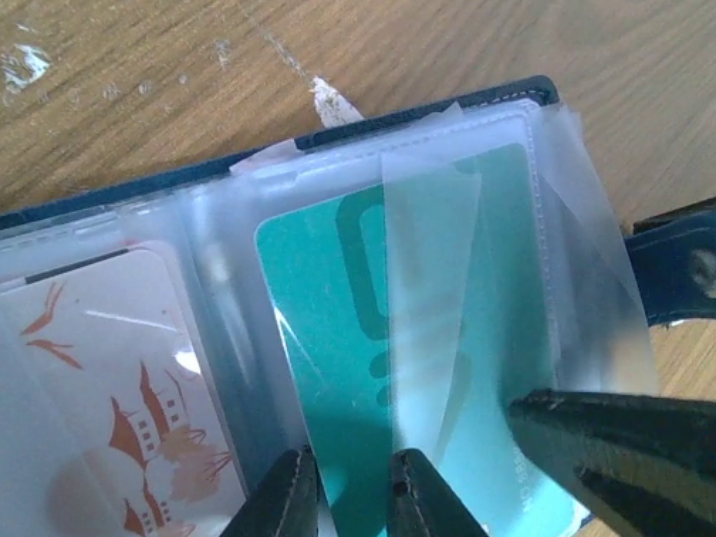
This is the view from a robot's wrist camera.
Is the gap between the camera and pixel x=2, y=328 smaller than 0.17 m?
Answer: yes
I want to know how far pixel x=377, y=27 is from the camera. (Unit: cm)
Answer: 10.1 cm
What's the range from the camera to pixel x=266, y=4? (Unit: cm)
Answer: 9.1 cm
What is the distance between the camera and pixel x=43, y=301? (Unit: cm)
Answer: 7.1 cm
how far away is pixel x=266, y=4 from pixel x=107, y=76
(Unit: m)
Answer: 0.028 m
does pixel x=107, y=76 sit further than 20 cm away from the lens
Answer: no
